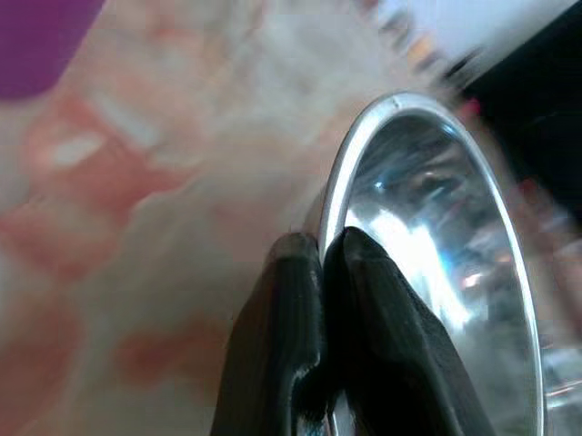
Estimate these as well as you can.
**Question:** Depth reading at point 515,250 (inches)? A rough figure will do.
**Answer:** 7

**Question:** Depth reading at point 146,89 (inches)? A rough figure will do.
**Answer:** 8

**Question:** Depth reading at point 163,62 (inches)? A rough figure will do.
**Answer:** 9

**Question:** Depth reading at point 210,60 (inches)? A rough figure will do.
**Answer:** 10

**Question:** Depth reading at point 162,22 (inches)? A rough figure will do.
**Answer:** 10

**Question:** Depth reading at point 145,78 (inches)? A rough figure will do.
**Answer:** 8

